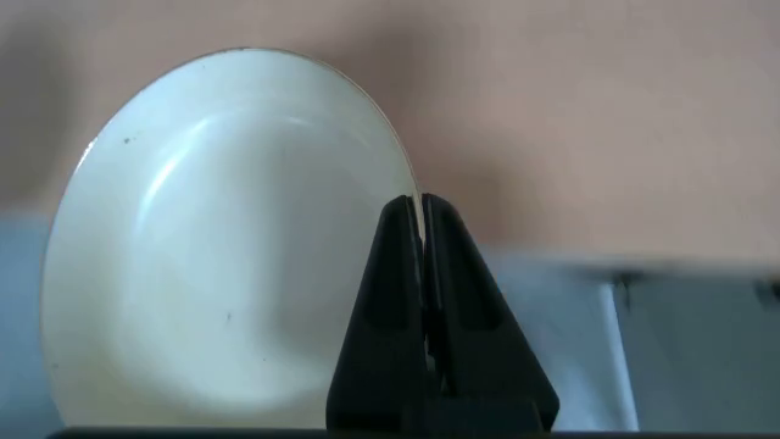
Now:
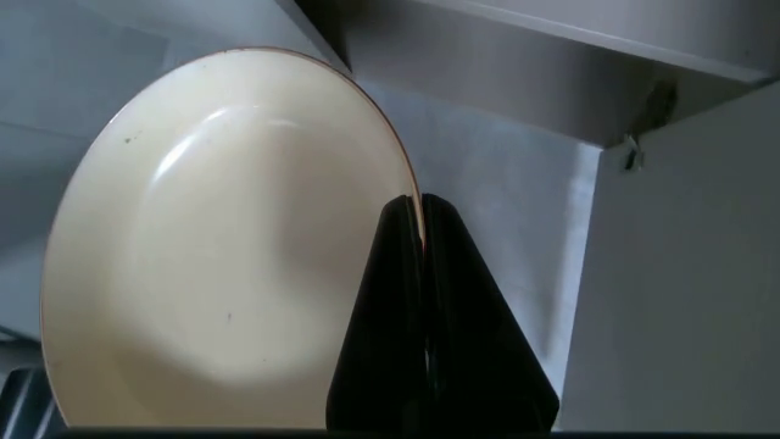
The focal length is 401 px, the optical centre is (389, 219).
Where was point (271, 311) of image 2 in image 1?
out of view
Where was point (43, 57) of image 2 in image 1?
hidden
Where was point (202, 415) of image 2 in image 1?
out of view
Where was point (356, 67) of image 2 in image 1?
hidden
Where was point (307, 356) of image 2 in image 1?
out of view
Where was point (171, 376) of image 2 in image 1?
out of view
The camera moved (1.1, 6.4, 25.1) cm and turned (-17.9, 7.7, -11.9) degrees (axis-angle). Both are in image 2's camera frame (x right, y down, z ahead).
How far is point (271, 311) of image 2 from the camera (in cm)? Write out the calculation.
Same point in image 1: out of view, so can't triangulate
Estimated depth ≈ 15.6 cm
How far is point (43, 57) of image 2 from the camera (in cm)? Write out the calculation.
Same point in image 1: hidden, so can't triangulate
Estimated depth ≈ 57.4 cm
